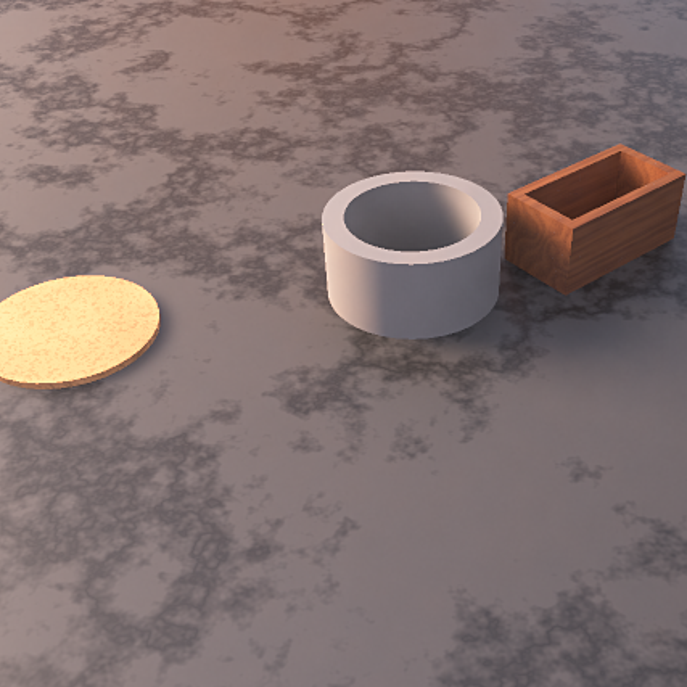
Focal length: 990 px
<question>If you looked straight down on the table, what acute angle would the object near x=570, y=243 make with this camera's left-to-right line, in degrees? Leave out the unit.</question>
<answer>36</answer>
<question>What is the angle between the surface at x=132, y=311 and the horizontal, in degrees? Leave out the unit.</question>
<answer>0</answer>
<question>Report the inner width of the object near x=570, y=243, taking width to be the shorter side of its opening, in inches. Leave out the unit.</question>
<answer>1.5</answer>
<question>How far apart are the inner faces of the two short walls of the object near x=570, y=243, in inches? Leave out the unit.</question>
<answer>3.2</answer>
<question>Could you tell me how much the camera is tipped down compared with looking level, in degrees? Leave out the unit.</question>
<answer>37</answer>
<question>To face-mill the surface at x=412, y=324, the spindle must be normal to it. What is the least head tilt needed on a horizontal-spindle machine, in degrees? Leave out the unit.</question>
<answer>0</answer>
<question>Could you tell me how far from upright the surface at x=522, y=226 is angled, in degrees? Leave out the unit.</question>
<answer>0</answer>
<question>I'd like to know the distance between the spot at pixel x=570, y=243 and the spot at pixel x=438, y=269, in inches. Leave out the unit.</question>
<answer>3.3</answer>
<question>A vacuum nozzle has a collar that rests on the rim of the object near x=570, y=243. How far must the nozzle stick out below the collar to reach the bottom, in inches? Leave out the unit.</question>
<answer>1.5</answer>
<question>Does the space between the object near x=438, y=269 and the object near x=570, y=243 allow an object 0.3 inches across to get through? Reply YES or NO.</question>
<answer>YES</answer>
